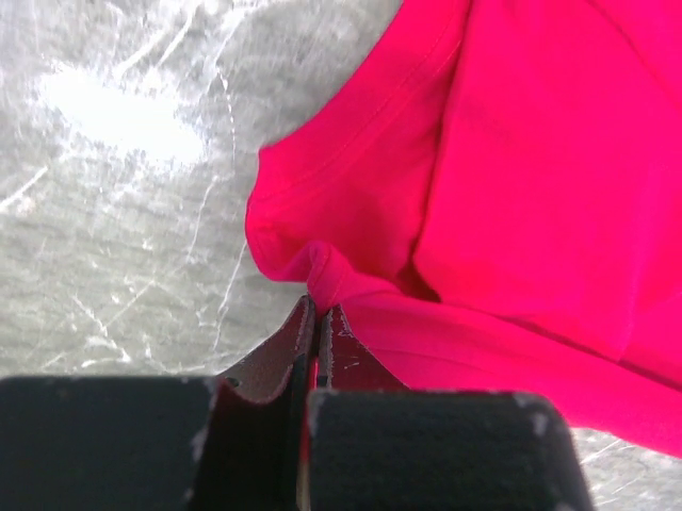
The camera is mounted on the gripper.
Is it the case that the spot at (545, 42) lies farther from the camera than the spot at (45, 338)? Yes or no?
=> no
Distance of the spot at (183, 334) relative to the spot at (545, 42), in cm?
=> 21.7 cm
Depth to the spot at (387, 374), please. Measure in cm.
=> 8.1 cm
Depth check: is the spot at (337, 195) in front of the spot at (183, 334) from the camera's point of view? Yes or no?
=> yes
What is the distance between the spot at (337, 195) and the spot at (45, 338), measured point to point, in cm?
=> 16.0 cm
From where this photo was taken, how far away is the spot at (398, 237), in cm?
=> 20.1 cm
